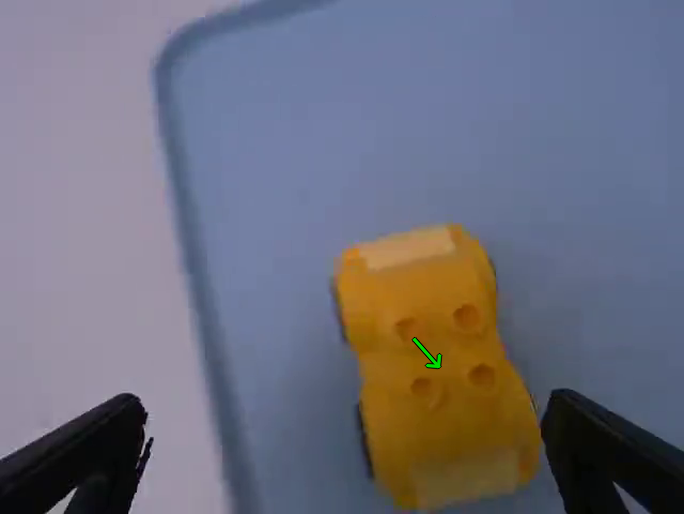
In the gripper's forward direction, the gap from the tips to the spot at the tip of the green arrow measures 29 millimeters.
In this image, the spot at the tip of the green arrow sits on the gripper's right.
